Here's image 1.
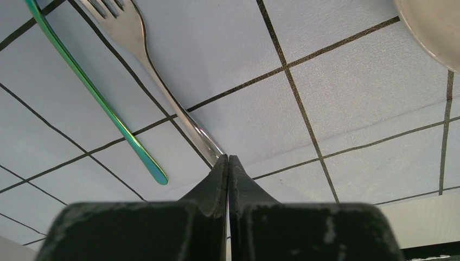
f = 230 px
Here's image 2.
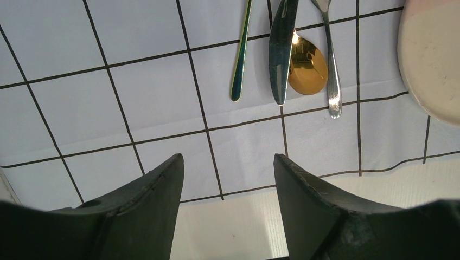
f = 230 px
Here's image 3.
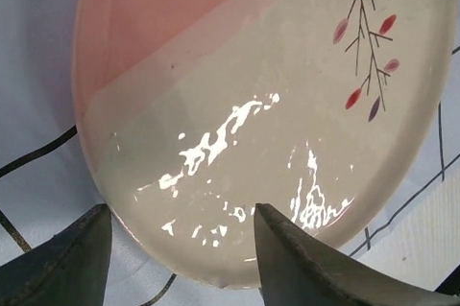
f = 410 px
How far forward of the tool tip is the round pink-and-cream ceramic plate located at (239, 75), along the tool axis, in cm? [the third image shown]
Approximately 5.3 cm.

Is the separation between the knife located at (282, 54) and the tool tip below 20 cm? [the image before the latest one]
yes

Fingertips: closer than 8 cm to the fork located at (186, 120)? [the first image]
yes

